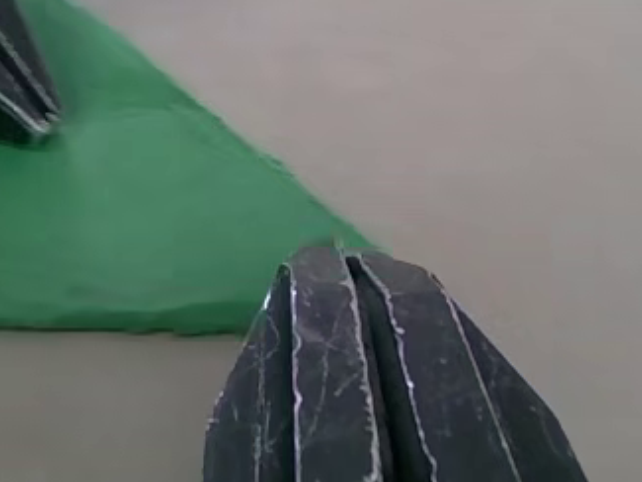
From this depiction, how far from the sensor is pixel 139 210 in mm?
119

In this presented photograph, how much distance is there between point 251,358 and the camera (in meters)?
0.075

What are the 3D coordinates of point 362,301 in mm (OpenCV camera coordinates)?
(4, 6, 78)

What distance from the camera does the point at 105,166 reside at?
5.19 inches

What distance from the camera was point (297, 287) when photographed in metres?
0.079

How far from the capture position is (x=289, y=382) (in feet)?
0.225

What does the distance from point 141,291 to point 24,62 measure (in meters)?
0.052

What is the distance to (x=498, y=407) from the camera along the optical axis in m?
0.067

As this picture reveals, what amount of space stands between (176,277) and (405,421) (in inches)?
2.08

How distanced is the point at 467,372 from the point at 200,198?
6.4 centimetres

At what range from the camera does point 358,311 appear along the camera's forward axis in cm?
7.6

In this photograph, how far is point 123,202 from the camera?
121 mm

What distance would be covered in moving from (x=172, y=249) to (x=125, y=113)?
40 millimetres

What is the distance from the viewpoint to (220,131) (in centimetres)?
14.0

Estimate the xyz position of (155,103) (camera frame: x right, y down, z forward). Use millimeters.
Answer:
(-31, -26, 144)

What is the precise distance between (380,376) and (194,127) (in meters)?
0.083

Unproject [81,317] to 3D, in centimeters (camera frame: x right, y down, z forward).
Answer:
(-3.2, 1.0, 10.2)
